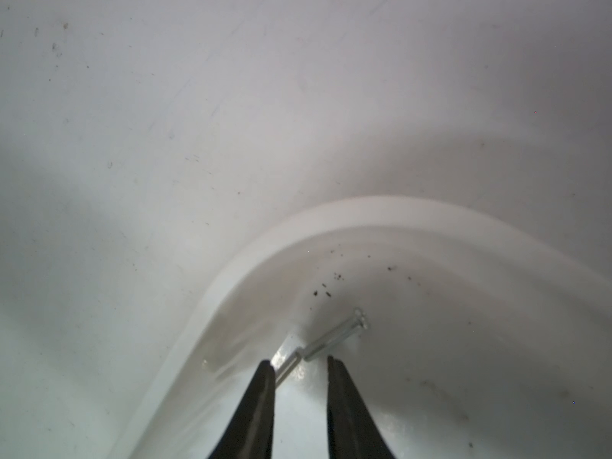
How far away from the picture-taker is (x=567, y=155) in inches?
3.98

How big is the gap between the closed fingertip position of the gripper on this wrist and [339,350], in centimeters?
2.7

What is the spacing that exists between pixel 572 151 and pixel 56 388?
28.0cm

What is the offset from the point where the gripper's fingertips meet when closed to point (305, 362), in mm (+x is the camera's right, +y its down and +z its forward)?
(3, 6, 23)

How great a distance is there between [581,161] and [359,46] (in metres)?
0.096

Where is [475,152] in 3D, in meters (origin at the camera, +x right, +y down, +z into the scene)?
(0.068, -0.029, 0.107)

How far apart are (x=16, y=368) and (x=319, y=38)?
10.05 inches

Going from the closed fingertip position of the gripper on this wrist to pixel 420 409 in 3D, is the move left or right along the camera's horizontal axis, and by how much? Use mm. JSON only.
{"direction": "right", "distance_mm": 51}

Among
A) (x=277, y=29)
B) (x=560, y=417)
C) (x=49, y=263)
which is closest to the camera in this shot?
(x=560, y=417)

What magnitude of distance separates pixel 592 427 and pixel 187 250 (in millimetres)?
177

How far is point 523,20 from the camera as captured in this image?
0.106 metres

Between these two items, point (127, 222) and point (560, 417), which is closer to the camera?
point (560, 417)

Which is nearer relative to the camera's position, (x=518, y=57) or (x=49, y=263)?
(x=518, y=57)

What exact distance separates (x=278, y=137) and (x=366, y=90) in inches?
1.75

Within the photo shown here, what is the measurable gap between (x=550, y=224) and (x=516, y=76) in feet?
0.182

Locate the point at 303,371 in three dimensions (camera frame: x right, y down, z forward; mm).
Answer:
(-1, 60, 118)

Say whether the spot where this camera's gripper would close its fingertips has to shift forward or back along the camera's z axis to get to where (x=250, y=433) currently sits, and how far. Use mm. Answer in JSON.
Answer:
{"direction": "back", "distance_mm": 29}

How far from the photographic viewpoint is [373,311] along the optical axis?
113 millimetres

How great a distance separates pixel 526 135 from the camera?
10.4 centimetres

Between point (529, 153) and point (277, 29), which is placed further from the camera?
point (277, 29)

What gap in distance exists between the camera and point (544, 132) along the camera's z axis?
0.103 m

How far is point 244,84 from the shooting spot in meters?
0.129

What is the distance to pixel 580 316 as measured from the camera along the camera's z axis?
0.324ft

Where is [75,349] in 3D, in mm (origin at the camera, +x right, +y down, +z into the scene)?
(-136, 66, 145)

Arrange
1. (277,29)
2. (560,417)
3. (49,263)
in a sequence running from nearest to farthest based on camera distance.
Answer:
(560,417) → (277,29) → (49,263)

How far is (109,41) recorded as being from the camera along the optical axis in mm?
148

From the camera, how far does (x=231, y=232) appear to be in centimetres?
12.7
